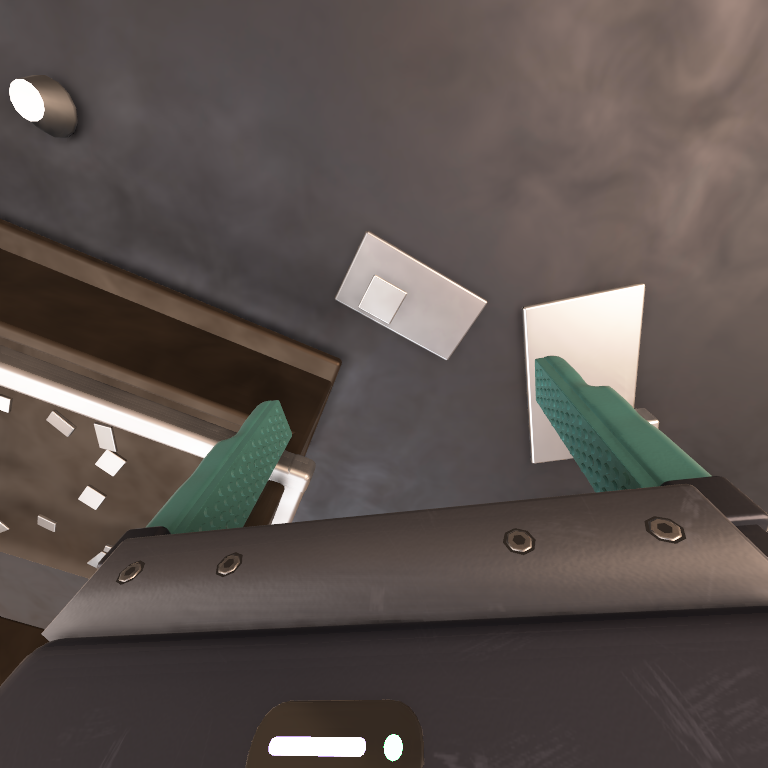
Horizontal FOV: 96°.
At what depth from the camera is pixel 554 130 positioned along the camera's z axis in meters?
0.225

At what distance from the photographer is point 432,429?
1.103 feet

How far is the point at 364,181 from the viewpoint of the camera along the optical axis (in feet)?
0.807

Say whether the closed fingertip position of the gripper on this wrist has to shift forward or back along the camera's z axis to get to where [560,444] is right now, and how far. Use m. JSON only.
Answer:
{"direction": "forward", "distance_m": 0.174}

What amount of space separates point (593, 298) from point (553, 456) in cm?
15.2

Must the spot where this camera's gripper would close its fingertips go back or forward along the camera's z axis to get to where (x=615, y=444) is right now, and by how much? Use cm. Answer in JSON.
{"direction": "back", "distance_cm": 6.5}

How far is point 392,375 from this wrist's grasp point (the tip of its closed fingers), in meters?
0.161

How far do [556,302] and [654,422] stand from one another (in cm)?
12.6

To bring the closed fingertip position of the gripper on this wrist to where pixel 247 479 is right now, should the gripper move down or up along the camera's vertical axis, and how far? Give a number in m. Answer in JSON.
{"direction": "down", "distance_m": 0.027}

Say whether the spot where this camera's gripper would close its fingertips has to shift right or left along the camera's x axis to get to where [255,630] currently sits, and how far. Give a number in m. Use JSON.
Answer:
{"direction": "left", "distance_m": 0.028}

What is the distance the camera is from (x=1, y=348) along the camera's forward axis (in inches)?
6.10

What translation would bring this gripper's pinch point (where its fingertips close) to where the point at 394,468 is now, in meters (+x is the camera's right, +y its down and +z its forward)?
(0.002, 0.082, 0.209)

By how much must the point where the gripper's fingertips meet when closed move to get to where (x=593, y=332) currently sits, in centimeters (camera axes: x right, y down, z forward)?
(16.0, -4.8, 12.4)

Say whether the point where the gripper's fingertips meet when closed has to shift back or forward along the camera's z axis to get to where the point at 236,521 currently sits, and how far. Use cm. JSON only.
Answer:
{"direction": "back", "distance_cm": 3.9}

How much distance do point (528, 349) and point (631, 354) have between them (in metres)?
0.083

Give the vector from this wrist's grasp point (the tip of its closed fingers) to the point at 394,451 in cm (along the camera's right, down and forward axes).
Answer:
(0.2, 6.2, 19.9)

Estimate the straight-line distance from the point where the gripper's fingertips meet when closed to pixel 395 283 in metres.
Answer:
0.147

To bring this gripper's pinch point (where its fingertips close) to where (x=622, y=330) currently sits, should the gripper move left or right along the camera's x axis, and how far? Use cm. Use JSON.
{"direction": "right", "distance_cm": 18.1}

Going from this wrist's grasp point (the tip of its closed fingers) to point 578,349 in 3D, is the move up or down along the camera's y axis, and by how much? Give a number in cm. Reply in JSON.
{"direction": "up", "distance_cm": 3.5}

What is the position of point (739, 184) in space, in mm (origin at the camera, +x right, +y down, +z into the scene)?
(238, -134, 231)
